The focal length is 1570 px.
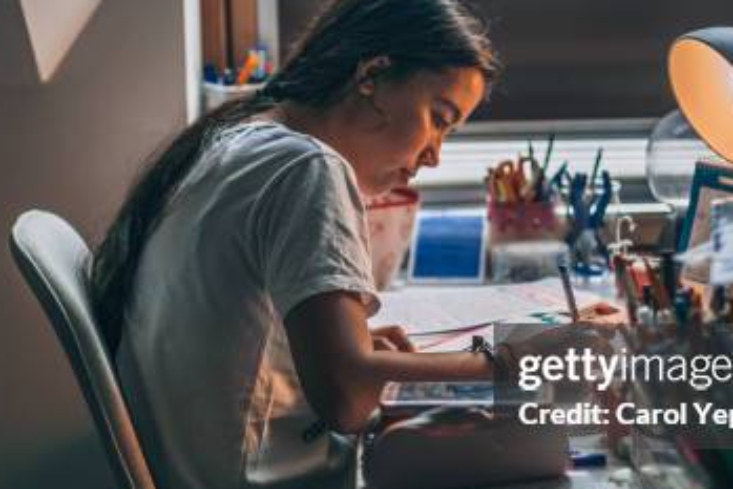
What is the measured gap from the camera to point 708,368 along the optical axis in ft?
3.97

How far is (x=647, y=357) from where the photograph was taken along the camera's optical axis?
127cm

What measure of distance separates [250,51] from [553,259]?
23.7 inches

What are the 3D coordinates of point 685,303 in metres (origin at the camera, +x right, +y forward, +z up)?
(0.26, 1.29, -0.05)

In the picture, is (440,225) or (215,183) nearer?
(215,183)

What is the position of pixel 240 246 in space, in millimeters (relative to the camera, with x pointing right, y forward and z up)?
(-120, 1491, -2)

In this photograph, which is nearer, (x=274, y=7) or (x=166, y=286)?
(x=166, y=286)

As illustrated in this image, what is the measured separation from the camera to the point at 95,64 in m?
2.24

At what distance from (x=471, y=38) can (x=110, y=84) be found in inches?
29.5

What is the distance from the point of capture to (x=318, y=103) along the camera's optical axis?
1.68 m

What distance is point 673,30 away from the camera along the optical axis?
103 inches

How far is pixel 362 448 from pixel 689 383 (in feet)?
1.05

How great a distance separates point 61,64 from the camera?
2237 mm

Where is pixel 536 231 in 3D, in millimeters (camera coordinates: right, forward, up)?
(239, 2201, 18)

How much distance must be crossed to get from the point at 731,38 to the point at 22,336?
1.13 metres

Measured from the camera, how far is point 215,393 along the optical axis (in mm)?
1499

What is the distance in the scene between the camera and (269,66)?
250 cm

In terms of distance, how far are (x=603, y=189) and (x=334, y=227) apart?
898 mm

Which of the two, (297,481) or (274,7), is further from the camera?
(274,7)

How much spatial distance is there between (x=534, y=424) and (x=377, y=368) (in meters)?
0.16

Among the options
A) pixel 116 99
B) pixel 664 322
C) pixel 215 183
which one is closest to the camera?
pixel 664 322

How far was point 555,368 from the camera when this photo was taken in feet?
4.80

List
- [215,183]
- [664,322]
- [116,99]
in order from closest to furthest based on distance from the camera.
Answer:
[664,322], [215,183], [116,99]
